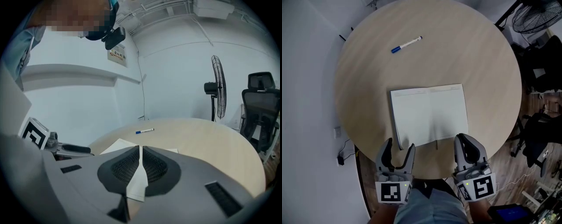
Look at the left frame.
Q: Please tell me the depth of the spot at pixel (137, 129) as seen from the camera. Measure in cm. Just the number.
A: 60.5
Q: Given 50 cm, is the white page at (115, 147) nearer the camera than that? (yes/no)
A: Yes
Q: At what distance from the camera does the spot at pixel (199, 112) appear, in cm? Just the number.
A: 112.8
